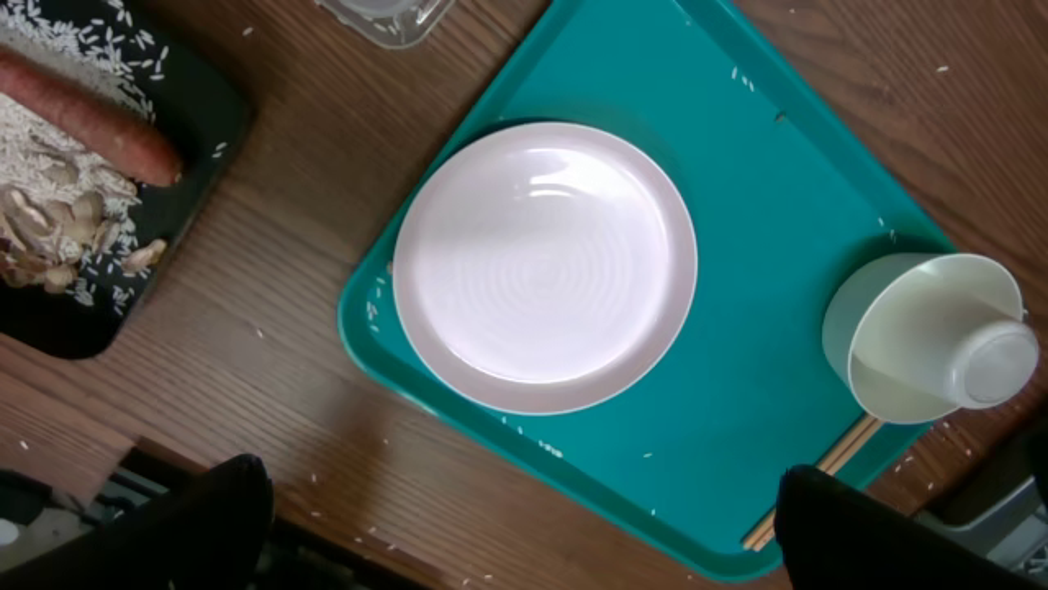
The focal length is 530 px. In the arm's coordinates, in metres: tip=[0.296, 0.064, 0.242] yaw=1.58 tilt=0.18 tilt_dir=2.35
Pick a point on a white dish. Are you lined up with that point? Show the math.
White dish: at (547, 254)
Where the gripper would land: (474, 222)
Error right in the image ≈ 0.046 m
Error up in the image ≈ -0.021 m
Image right, in the arm's axes = (cos(yaw), sin(yaw)) = (cos(1.58), sin(1.58)) = (-0.009, 1.000)
Image up, in the arm's axes = (-sin(yaw), cos(yaw)) = (-1.000, -0.009)
Move = error right · image right + error up · image up = 0.046 · (-0.009, 1.000) + (-0.021) · (-1.000, -0.009) = (0.021, 0.046) m
New position = tip + move = (0.296, 0.064) + (0.021, 0.046) = (0.317, 0.110) m
Distance to move = √(0.021² + 0.046²) = 0.051 m
Lined up (within 0.02 m)? 0.051 ≥ 0.02, so no
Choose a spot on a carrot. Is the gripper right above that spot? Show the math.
Carrot: at (103, 125)
Where the gripper would land: (474, 222)
Error right in the image ≈ -0.181 m
Error up in the image ≈ 0.057 m
Image right, in the arm's axes = (cos(yaw), sin(yaw)) = (cos(1.58), sin(1.58)) = (-0.009, 1.000)
Image up, in the arm's axes = (-sin(yaw), cos(yaw)) = (-1.000, -0.009)
Move = error right · image right + error up · image up = -0.181 · (-0.009, 1.000) + 0.057 · (-1.000, -0.009) = (-0.055, -0.182) m
New position = tip + move = (0.296, 0.064) + (-0.055, -0.182) = (0.241, -0.118) m
Distance to move = √((-0.055)² + (-0.182)²) = 0.190 m
Lined up (within 0.02 m)? 0.190 ≥ 0.02, so no
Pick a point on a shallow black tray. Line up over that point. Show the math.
Shallow black tray: at (71, 330)
Where the gripper would land: (474, 222)
Error right in the image ≈ -0.241 m
Error up in the image ≈ -0.060 m
Image right, in the arm's axes = (cos(yaw), sin(yaw)) = (cos(1.58), sin(1.58)) = (-0.009, 1.000)
Image up, in the arm's axes = (-sin(yaw), cos(yaw)) = (-1.000, -0.009)
Move = error right · image right + error up · image up = -0.241 · (-0.009, 1.000) + (-0.060) · (-1.000, -0.009) = (0.062, -0.240) m
New position = tip + move = (0.296, 0.064) + (0.062, -0.240) = (0.358, -0.176) m
Distance to move = √(0.062² + (-0.240)²) = 0.248 m
Already lined up (within 0.02 m)? 0.248 ≥ 0.02, so no
